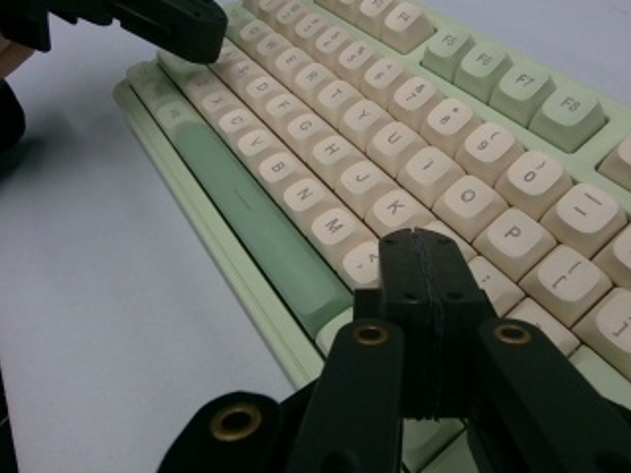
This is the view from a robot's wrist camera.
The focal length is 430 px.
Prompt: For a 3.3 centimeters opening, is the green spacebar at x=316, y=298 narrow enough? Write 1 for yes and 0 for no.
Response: 1

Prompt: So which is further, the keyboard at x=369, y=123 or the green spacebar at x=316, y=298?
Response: The keyboard

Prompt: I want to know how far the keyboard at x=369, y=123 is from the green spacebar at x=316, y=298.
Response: 7.2 centimeters

